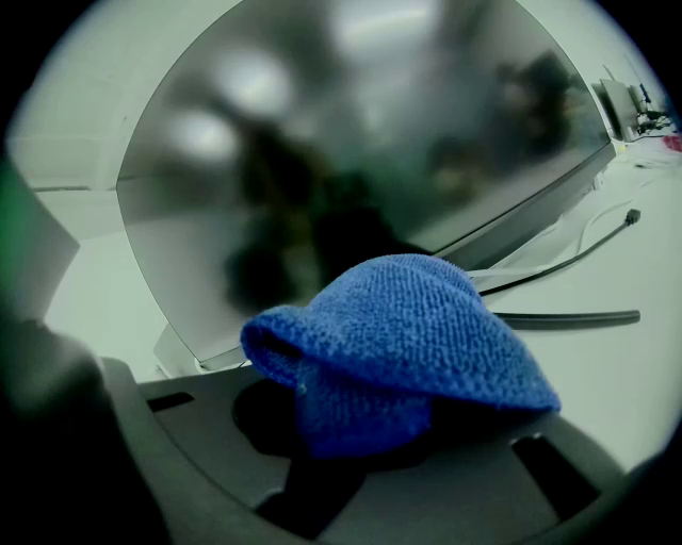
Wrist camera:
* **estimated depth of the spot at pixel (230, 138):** 142mm
